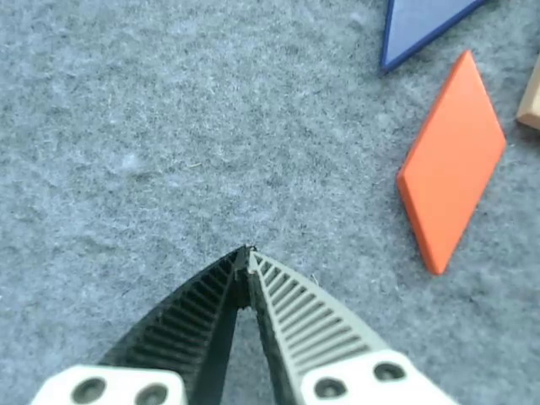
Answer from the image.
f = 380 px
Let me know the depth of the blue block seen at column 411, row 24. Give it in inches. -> I'd say 5.0 inches.
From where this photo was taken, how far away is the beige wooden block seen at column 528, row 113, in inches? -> Roughly 4.9 inches.
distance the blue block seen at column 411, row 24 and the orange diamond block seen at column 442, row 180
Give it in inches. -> It's about 2.1 inches.
